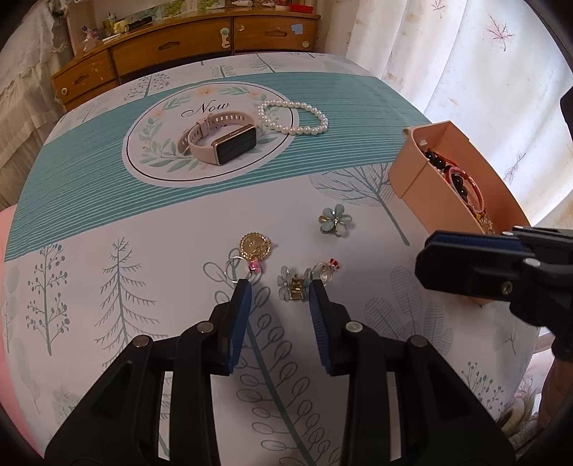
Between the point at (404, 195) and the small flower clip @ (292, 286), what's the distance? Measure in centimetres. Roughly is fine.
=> 13 cm
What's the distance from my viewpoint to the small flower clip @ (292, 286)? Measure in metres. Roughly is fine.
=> 0.13 m
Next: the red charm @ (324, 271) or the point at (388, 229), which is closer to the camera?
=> the red charm @ (324, 271)
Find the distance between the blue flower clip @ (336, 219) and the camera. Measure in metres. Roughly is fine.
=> 0.16 m
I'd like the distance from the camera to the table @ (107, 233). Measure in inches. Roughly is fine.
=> 5 in
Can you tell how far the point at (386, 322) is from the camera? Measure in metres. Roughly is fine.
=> 0.12 m
